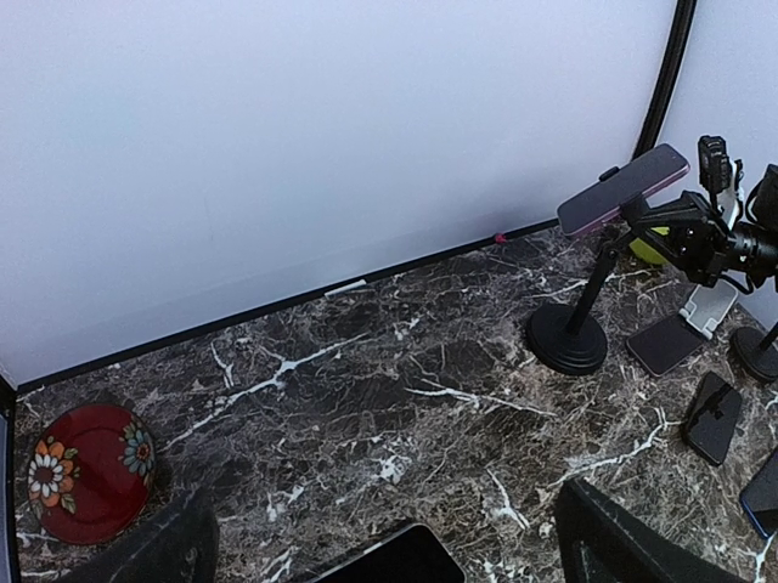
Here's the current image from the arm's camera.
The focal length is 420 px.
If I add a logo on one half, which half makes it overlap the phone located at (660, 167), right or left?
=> right
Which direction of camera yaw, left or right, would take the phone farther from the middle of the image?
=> left
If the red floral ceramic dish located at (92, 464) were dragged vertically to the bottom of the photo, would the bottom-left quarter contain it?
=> yes
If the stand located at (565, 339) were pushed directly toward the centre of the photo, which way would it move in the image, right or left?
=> left
